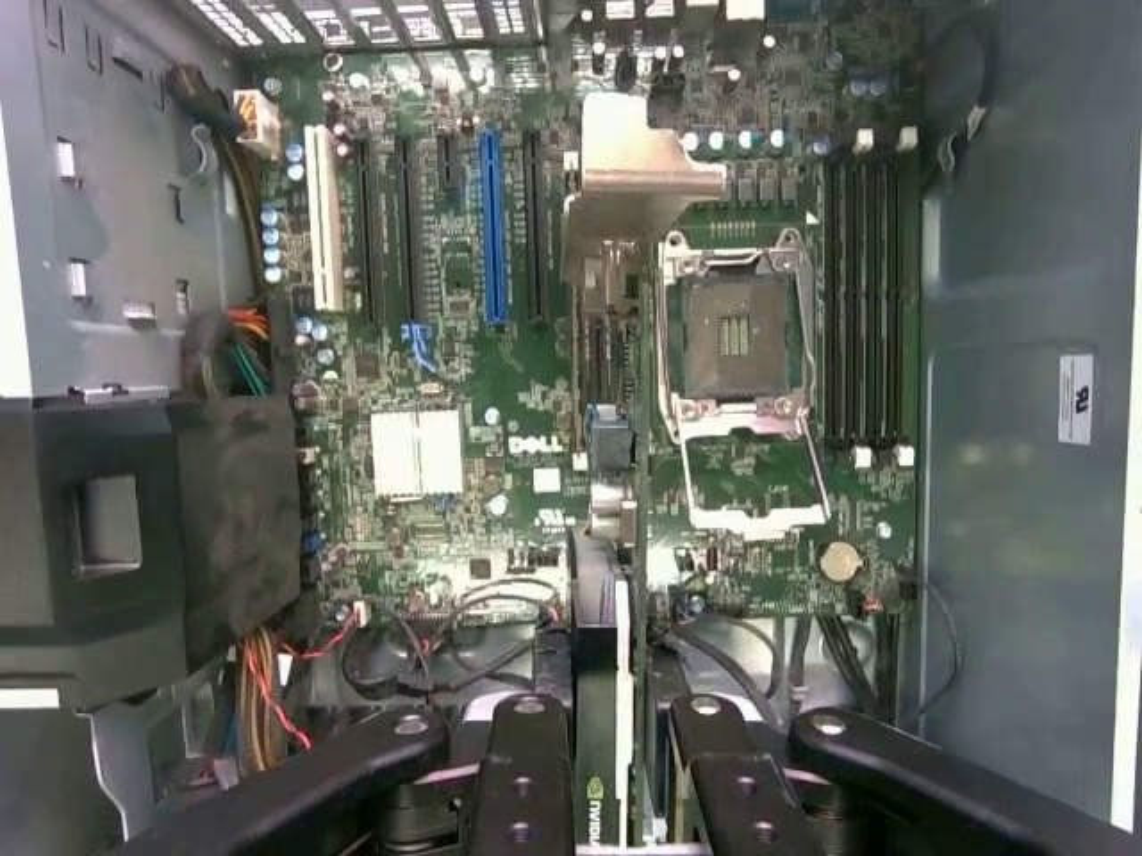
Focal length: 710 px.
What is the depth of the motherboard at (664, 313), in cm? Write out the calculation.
Real size ≈ 30.5 cm
Endpoints: (292, 325), (917, 305)
Apparent size = √((917 - 292)² + (325 - 305)²) = 625 px
Depth = focal length · real size / apparent size = 710 · 30.5 / 625 = 34.6 cm
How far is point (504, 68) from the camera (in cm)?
33.6
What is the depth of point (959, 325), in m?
0.311
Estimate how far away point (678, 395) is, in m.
0.346
